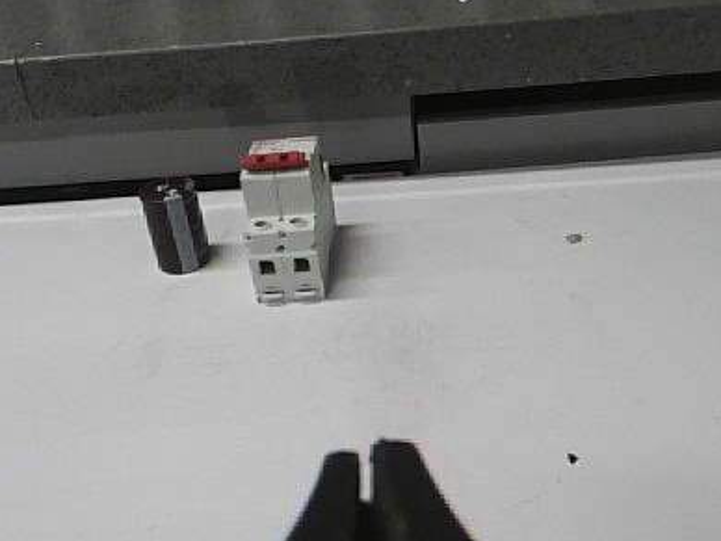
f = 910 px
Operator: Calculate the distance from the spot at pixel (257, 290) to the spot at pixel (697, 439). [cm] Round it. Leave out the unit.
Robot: 22
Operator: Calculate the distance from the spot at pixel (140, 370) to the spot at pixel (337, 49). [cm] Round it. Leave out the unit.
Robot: 21
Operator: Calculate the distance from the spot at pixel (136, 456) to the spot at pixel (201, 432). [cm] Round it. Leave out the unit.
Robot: 3
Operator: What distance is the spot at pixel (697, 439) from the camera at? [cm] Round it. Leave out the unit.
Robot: 35
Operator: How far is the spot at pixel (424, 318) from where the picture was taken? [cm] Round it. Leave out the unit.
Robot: 44
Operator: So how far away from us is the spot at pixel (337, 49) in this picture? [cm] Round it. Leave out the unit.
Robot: 52
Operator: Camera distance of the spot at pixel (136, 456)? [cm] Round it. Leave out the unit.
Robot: 38
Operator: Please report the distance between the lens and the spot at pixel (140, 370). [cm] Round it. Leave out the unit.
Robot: 43
